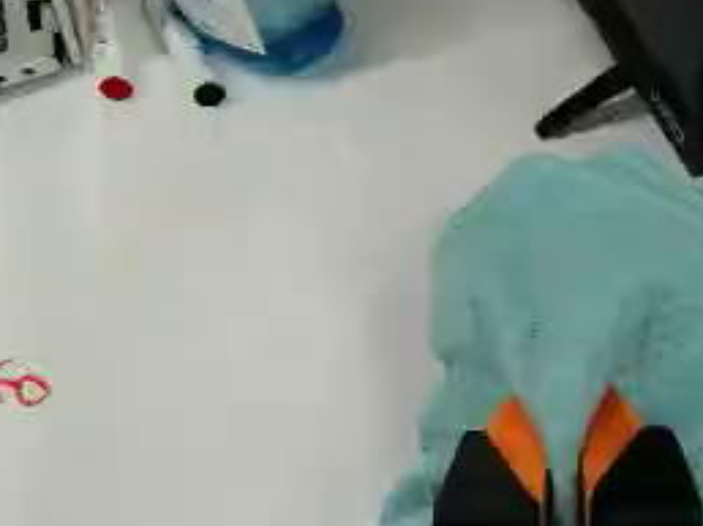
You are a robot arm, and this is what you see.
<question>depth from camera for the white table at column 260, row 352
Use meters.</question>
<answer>0.32 meters</answer>
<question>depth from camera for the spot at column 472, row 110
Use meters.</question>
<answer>0.36 meters</answer>
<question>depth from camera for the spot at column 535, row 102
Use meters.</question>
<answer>0.35 meters</answer>
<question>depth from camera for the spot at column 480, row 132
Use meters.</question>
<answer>0.35 meters</answer>
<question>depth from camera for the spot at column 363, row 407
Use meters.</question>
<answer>0.29 meters</answer>
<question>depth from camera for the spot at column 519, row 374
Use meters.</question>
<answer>0.15 meters</answer>
